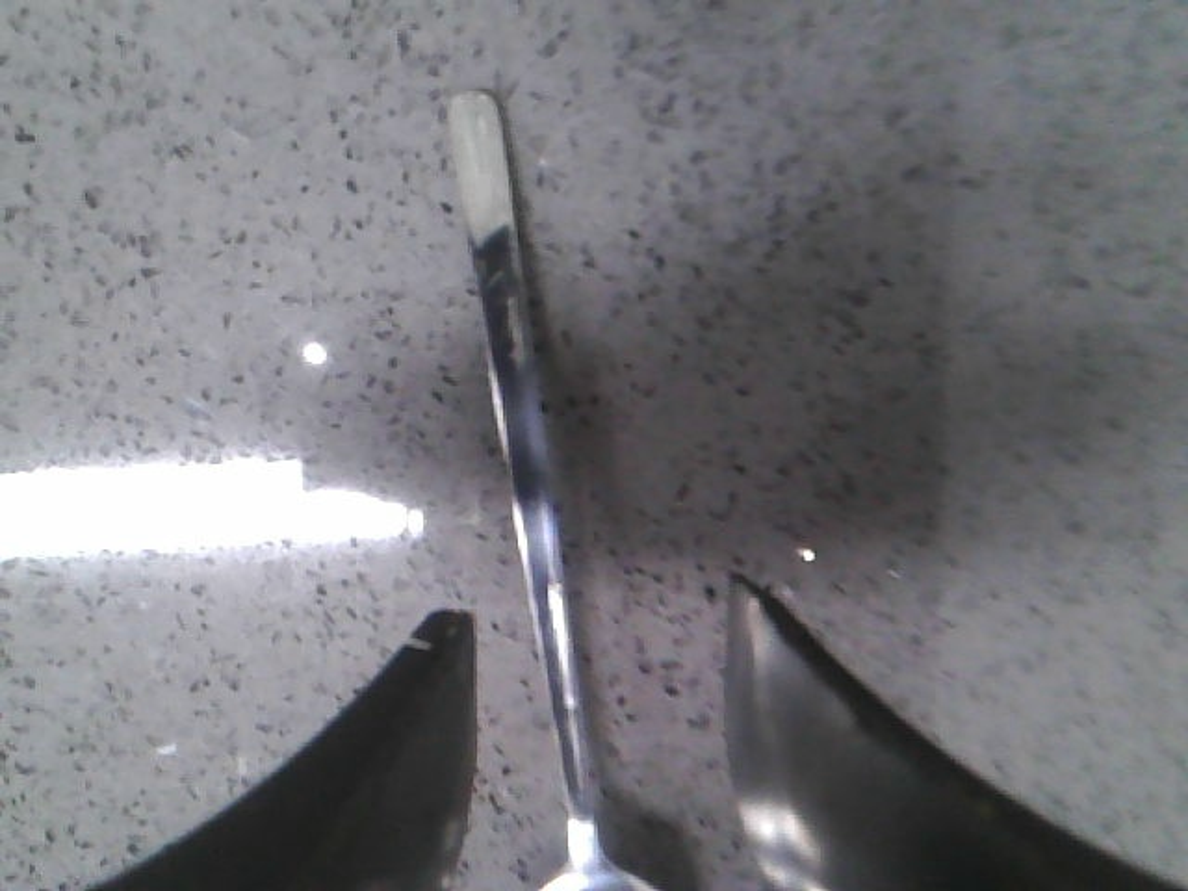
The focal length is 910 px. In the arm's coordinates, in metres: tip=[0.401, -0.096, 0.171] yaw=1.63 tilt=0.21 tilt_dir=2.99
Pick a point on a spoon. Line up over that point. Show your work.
Spoon: at (476, 130)
Going straight down, the gripper lands at: (594, 547)
Offset right in the picture: about -0.019 m
Offset up in the picture: about 0.075 m
Picture right, in the arm's axes = (cos(yaw), sin(yaw)) = (cos(1.63), sin(1.63)) = (-0.059, 0.998)
Picture up, in the arm's axes = (-sin(yaw), cos(yaw)) = (-0.998, -0.059)
Move = offset right * picture right + offset up * picture up = -0.019 * (-0.059, 0.998) + 0.075 * (-0.998, -0.059) = (-0.074, -0.023) m
New position = tip + move = (0.401, -0.096) + (-0.074, -0.023) = (0.327, -0.119) m
Length of the move = sqrt((-0.074)^2 + (-0.023)^2) = 0.077 m
Lined up to begin with (within 0.02 m)? 0.077 >= 0.02, so no
